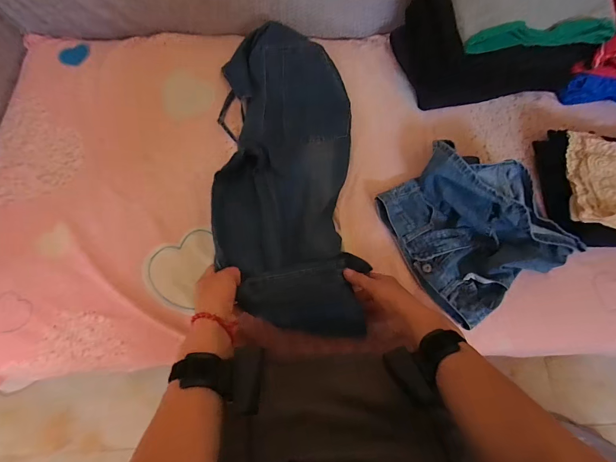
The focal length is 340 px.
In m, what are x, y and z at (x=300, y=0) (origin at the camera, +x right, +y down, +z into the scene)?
(-0.019, -0.562, 0.822)

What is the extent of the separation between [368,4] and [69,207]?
82.2 centimetres

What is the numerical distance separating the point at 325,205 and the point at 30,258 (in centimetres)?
57.2

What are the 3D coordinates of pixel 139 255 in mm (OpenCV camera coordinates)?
(-323, 47, 646)

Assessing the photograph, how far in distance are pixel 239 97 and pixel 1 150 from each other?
1.698ft

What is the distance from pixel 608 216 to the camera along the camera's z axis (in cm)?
59.7

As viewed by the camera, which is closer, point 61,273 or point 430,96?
point 61,273

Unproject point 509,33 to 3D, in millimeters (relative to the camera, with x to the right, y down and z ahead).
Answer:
(356, -350, 596)

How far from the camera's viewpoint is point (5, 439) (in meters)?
0.89

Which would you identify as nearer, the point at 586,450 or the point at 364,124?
the point at 586,450

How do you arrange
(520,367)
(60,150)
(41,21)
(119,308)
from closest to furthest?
(119,308) < (60,150) < (41,21) < (520,367)

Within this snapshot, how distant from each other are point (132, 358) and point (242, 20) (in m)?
0.78

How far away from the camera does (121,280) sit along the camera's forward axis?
62.7 cm

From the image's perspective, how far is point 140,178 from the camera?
70.7cm

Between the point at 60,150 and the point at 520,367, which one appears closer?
the point at 60,150

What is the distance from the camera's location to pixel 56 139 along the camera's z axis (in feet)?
2.36

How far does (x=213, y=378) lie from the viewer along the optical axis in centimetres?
37.2

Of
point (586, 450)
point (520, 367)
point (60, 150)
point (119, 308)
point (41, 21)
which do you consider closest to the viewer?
point (586, 450)

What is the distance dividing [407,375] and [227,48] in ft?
2.65

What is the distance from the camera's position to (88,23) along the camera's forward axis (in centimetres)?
80.7

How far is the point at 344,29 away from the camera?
866 millimetres

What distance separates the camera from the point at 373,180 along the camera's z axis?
27.75 inches

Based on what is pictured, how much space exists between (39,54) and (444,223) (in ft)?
3.33
